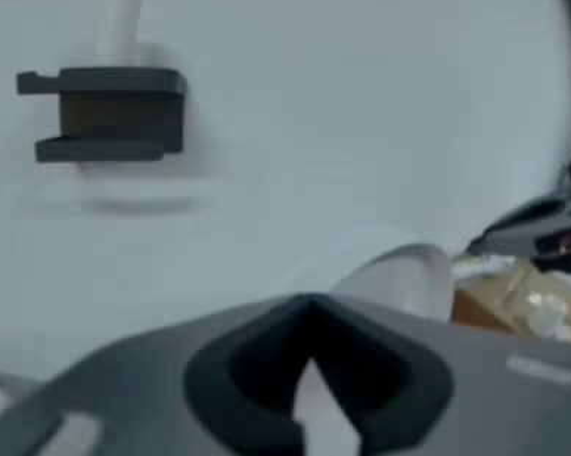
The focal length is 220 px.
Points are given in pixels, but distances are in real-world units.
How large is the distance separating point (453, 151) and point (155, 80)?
0.648 m

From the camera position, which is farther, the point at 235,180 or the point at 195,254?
the point at 195,254

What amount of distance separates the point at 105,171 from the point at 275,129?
0.247 metres

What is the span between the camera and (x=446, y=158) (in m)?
0.468

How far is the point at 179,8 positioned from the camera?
18.0 cm

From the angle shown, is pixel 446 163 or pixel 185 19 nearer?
pixel 185 19

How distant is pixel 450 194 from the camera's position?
548 millimetres

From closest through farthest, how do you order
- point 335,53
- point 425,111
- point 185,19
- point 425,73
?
point 185,19
point 335,53
point 425,73
point 425,111

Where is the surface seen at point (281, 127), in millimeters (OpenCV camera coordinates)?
(-8, -147, 305)

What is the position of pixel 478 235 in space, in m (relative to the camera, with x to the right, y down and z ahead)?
(0.854, 0.068, 0.793)

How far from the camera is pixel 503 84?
42.7 cm

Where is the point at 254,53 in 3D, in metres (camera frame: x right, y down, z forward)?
(-0.047, -0.229, 0.239)

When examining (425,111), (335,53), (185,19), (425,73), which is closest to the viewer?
(185,19)

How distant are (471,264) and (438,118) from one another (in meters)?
0.551

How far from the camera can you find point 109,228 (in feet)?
0.963

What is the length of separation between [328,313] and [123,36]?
0.267m

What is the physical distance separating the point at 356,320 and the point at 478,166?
794mm

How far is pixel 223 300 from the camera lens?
433 mm

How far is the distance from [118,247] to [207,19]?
348 millimetres

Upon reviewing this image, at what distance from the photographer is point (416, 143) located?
409 mm

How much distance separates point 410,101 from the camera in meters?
0.351

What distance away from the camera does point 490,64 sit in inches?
14.56

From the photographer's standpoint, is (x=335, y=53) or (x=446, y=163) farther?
(x=446, y=163)
